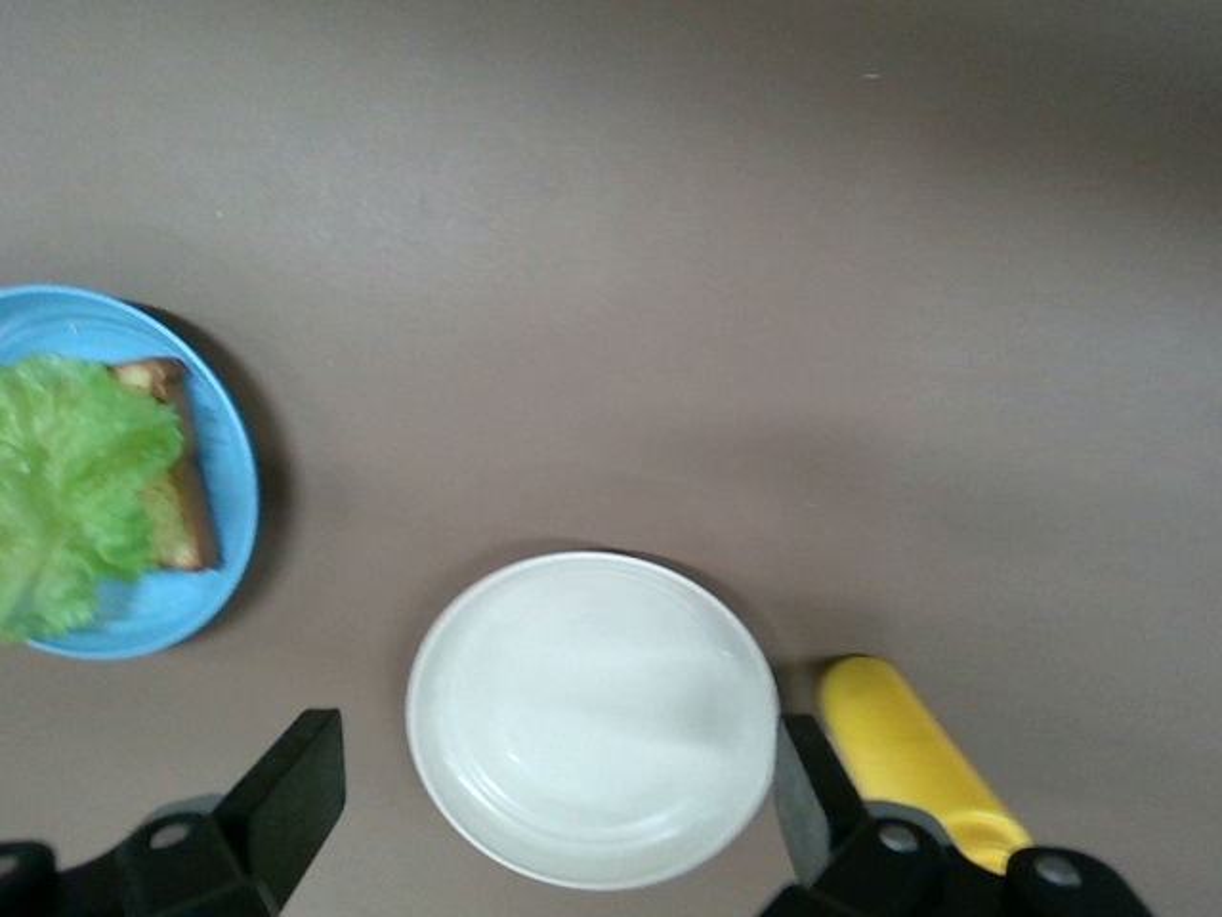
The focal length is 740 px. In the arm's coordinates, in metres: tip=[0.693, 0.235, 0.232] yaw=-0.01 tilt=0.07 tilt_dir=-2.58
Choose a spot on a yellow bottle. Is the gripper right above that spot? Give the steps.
Yellow bottle: pixel (915, 755)
Going straight down, the gripper lands at: (615, 506)
Error right in the picture: about 0.131 m
Error up in the picture: about -0.089 m
Picture right, in the arm's axes = (cos(yaw), sin(yaw)) = (cos(-0.01), sin(-0.01)) = (1.000, -0.010)
Picture up, in the arm's axes = (-sin(yaw), cos(yaw)) = (0.010, 1.000)
Move = error right * picture right + error up * picture up = 0.131 * (1.000, -0.010) + (-0.089) * (0.010, 1.000) = (0.130, -0.090) m
Target = tip + move = (0.693, 0.235) + (0.130, -0.090) = (0.823, 0.145) m
Length of the move = sqrt(0.130^2 + (-0.090)^2) = 0.158 m
Lined up (within 0.02 m)? 0.158 >= 0.02, so no
